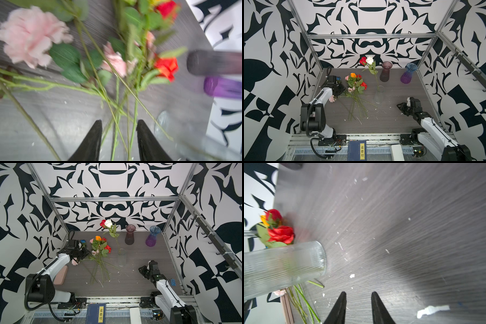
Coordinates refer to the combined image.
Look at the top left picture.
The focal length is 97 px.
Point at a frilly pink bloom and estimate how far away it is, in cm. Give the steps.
Location: (30, 36)
Edges: (9, 58), (53, 14)
Span in the image = sqrt((53 - 9)^2 + (58 - 14)^2) = 62 px
Physical span: about 7.0 cm
Distance from the camera = focal length * physical span / span in the image = 97 * 7.0 / 62 = 11.0 cm
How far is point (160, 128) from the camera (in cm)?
33.4
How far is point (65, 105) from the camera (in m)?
0.177
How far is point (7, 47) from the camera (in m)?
0.106
